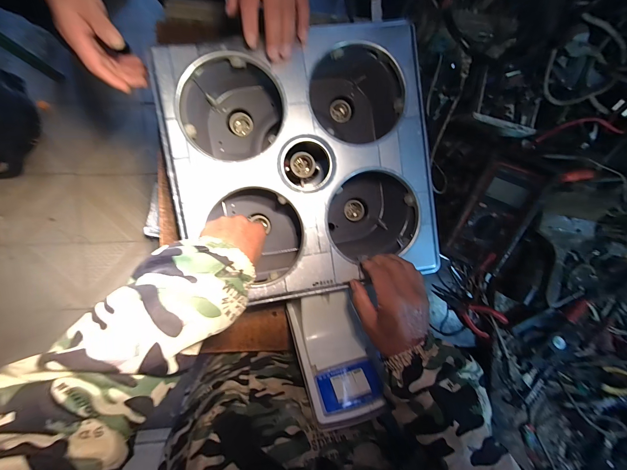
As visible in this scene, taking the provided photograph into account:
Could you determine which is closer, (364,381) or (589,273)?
(364,381)

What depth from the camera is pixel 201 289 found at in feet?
0.943

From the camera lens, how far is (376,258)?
15.79 inches

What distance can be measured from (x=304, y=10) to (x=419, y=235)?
1.086 ft

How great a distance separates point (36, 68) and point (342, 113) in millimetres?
1311

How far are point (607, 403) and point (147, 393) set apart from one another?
0.884 metres

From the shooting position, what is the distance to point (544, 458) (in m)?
0.622

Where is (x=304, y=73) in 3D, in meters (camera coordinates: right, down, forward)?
(-0.012, -0.215, 0.383)

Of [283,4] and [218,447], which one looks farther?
[218,447]

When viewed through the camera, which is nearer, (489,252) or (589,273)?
(489,252)

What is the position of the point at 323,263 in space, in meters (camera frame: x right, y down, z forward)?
(0.014, 0.041, 0.410)

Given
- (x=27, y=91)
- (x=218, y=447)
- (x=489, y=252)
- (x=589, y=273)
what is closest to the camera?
(x=218, y=447)

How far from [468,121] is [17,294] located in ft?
5.809

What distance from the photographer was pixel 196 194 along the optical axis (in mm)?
389

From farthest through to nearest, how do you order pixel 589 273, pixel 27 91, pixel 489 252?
pixel 27 91 → pixel 589 273 → pixel 489 252

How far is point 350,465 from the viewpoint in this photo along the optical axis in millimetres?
379

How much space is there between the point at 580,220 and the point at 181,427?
2.481 feet

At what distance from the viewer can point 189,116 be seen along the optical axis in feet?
1.325

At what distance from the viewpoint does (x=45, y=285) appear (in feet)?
4.101

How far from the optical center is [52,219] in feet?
4.023

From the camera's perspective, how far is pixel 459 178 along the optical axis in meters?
0.581

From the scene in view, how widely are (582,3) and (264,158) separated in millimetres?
544

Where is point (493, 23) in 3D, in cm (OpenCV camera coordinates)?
(25.5, -30.1, 40.9)
